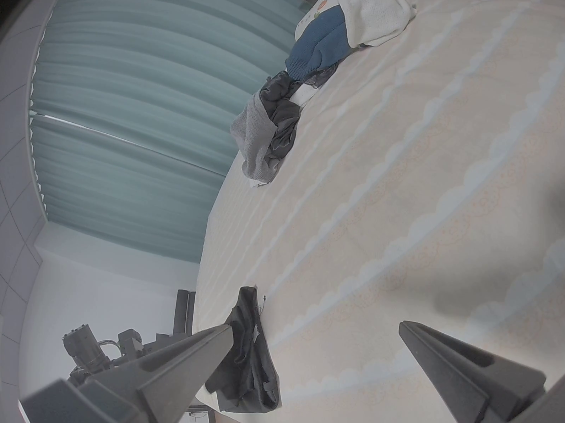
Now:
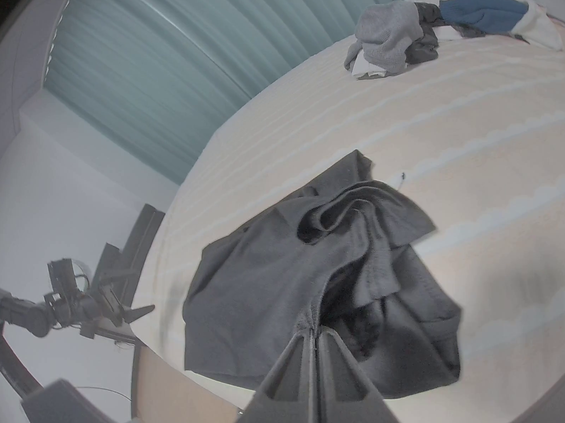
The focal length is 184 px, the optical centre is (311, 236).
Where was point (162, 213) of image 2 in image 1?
[193, 295]
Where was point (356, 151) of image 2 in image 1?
[243, 288]
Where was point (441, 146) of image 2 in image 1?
[276, 273]
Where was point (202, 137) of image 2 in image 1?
[202, 221]
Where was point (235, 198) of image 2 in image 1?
[222, 301]
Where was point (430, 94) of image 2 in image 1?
[279, 212]
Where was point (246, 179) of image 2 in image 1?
[224, 286]
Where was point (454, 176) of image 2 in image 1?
[277, 299]
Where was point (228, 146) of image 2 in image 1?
[215, 243]
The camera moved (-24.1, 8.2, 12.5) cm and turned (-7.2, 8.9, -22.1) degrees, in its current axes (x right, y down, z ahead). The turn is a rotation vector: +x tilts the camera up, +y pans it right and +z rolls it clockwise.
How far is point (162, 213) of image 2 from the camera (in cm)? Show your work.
Same point in image 1: (193, 295)
Lens distortion: too large to triangulate
Estimated depth ≈ 188.7 cm
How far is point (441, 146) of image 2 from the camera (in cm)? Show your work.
Same point in image 1: (276, 273)
Lens distortion: too large to triangulate
Estimated depth ≈ 15.0 cm
